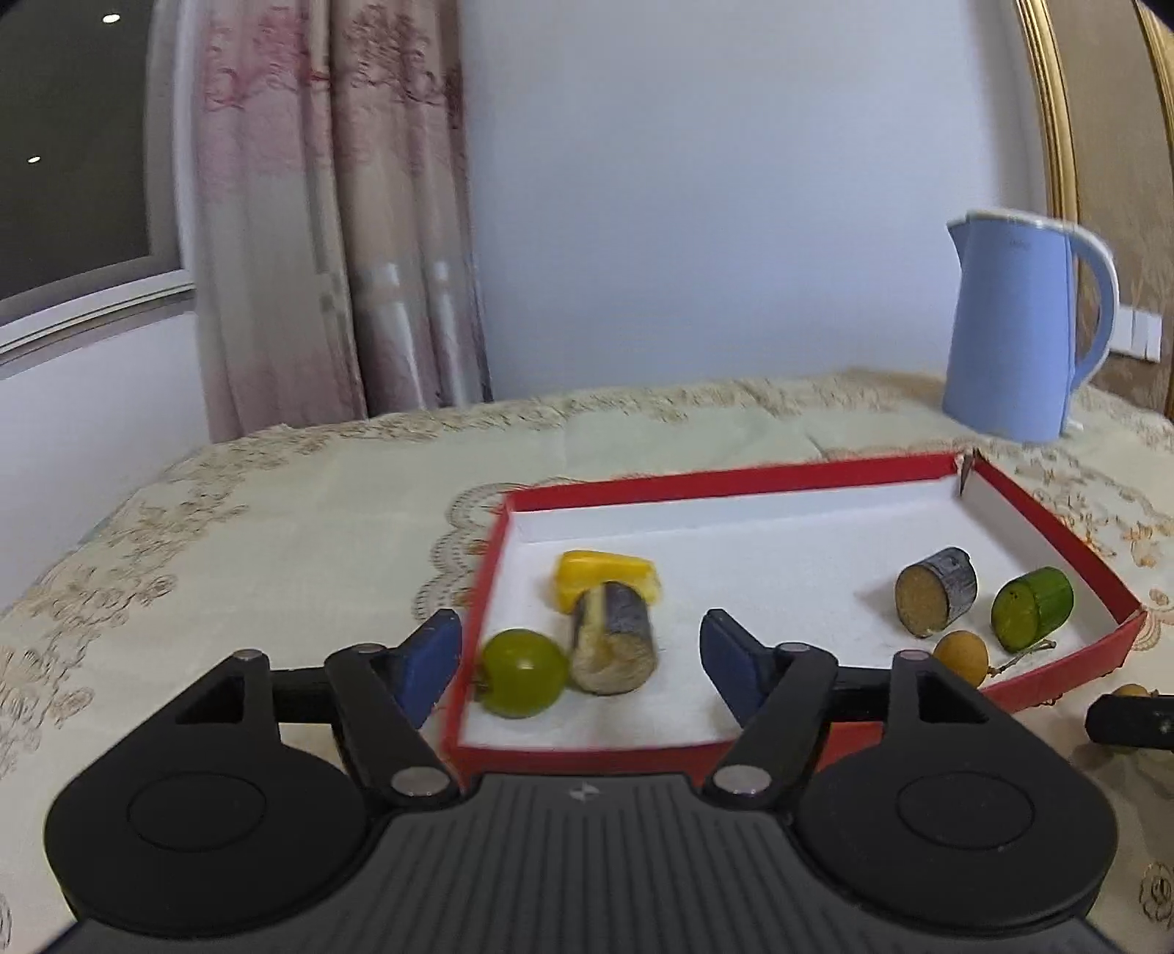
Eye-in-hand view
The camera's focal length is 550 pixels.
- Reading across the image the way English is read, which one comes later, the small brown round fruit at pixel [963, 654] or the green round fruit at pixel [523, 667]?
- the small brown round fruit
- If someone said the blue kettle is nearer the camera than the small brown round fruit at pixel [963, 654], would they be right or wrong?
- wrong
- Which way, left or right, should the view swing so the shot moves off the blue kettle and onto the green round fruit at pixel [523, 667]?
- left
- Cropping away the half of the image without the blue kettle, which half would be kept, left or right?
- right
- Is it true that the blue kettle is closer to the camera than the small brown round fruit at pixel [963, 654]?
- no
